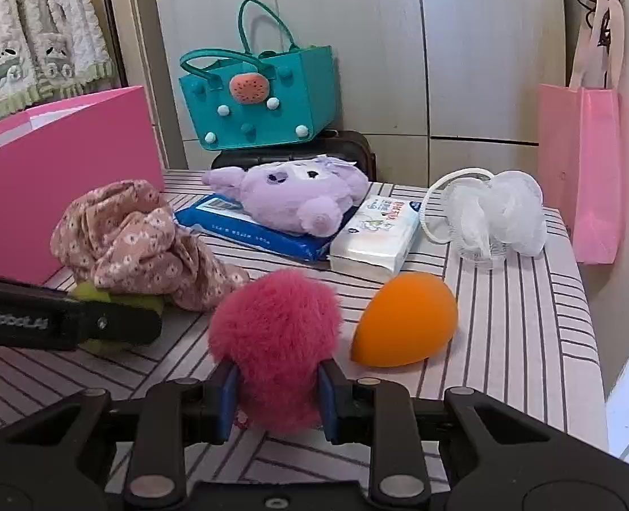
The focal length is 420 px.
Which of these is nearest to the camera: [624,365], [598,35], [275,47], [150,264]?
[150,264]

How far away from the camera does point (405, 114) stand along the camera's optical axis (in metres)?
0.99

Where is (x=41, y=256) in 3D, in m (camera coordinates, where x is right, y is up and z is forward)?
(-0.202, 0.000, 0.268)

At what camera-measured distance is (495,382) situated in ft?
0.58

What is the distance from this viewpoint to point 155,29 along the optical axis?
1139 millimetres

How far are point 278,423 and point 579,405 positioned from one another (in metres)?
0.14

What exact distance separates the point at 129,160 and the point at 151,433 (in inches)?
13.26

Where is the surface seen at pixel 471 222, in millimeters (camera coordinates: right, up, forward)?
(98, 21, 251)

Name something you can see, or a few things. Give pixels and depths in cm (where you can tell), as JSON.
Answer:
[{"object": "white mesh bath puff", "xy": [502, 209]}, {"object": "purple plush", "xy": [292, 198], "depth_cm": 25.2}, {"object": "pink paper bag", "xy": [581, 158], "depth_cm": 50.3}, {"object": "orange egg-shaped sponge", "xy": [405, 318], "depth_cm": 17.8}, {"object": "blue wipes pack", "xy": [246, 226], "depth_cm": 28.6}, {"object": "white tissue pack", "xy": [377, 232], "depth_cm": 26.0}]

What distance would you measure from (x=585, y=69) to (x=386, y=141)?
21.49 inches

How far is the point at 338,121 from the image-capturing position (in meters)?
1.04

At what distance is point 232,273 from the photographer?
0.770 feet

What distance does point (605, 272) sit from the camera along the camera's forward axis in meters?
0.57

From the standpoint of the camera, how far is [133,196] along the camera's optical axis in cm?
20.2

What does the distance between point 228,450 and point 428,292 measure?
10.8 centimetres

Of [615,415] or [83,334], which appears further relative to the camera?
[615,415]

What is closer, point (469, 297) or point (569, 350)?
point (569, 350)

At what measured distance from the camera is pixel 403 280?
0.615 ft
